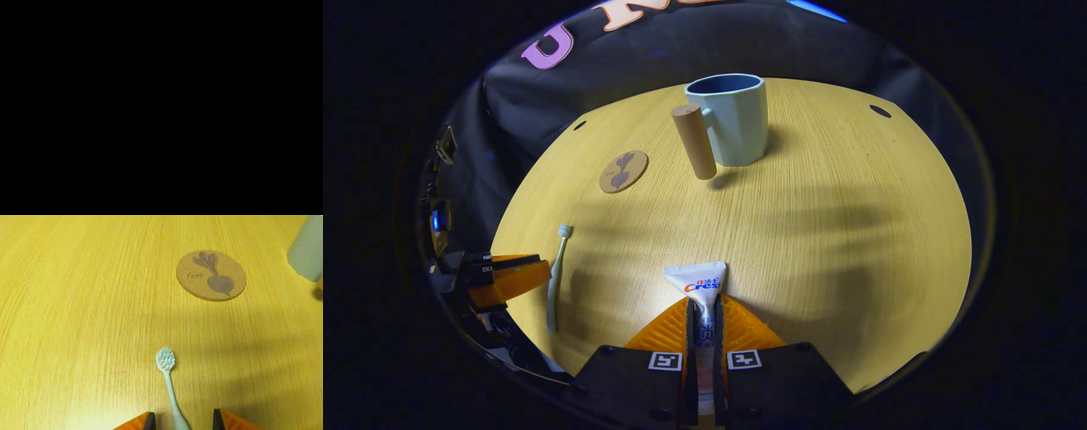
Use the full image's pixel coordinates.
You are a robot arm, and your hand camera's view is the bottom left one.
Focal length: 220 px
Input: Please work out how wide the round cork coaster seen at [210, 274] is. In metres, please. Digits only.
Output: 0.084
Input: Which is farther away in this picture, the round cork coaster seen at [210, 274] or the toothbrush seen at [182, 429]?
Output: round cork coaster
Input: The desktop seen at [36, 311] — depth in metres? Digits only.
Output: 0.201
